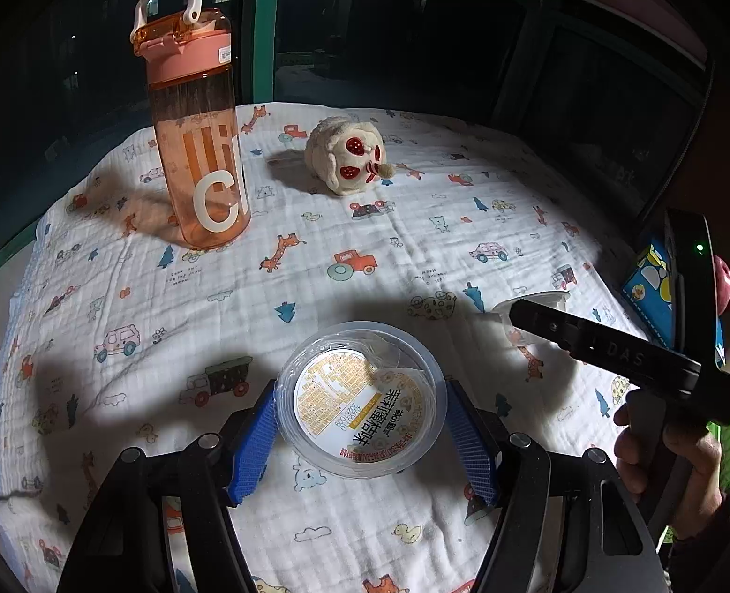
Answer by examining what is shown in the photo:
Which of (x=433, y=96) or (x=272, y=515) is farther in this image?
(x=433, y=96)

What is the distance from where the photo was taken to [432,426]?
0.106m

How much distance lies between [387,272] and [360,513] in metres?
0.187

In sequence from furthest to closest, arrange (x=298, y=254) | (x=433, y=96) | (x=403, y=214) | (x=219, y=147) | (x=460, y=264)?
(x=433, y=96)
(x=403, y=214)
(x=460, y=264)
(x=298, y=254)
(x=219, y=147)

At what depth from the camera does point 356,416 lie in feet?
0.357

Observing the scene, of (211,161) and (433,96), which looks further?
(433,96)

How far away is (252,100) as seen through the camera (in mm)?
333

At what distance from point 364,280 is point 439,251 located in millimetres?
88

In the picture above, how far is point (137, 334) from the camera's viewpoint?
17.8 centimetres

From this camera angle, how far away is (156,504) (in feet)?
0.162

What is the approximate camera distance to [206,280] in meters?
0.219

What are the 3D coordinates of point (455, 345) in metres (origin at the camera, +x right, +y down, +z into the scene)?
(0.070, 0.037, 0.213)

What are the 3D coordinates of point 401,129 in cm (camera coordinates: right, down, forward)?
(6.6, -30.8, 46.4)

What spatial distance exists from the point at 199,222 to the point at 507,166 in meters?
0.518

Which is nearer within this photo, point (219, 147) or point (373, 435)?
point (373, 435)

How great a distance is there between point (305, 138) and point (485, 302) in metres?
0.346

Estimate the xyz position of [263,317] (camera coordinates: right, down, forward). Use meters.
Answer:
(-0.076, 0.015, 0.206)

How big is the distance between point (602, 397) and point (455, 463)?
0.580ft

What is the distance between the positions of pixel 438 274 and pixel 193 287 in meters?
0.215

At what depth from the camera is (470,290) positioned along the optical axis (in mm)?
251

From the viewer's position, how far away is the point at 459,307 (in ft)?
0.778

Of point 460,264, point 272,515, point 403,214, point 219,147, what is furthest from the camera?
point 403,214

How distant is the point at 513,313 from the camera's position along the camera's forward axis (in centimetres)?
16.7
